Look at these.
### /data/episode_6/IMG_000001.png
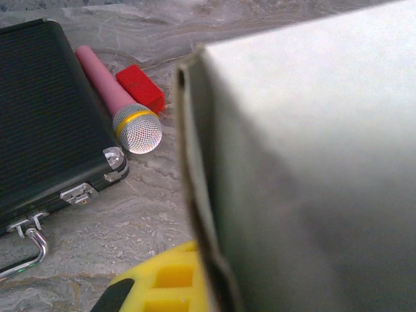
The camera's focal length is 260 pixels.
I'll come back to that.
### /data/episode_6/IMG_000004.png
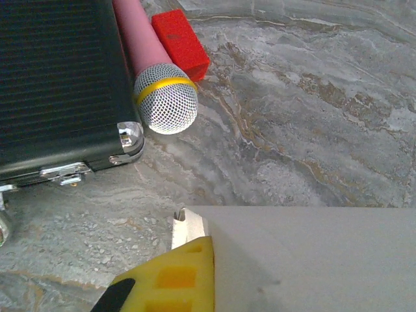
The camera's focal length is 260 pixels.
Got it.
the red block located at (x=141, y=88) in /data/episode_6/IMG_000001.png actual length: 0.068 m
